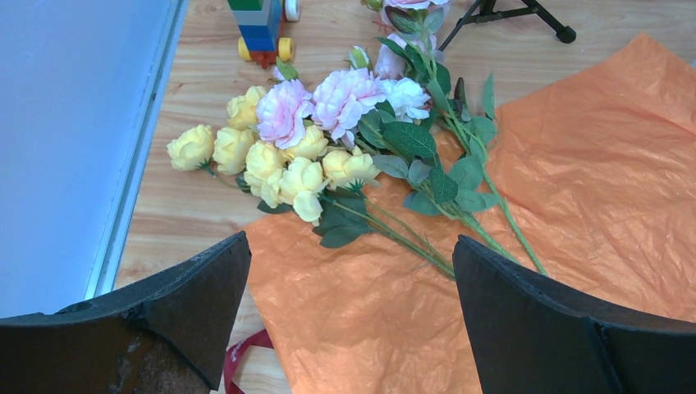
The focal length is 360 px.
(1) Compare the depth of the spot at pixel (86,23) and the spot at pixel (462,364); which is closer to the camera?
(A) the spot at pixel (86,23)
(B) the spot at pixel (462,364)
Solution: (B)
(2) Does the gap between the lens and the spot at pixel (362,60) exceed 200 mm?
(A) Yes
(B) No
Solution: (A)
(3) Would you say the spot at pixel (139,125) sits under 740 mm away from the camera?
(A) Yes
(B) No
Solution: (A)
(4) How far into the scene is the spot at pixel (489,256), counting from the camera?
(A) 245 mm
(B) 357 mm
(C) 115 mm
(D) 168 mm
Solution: (C)
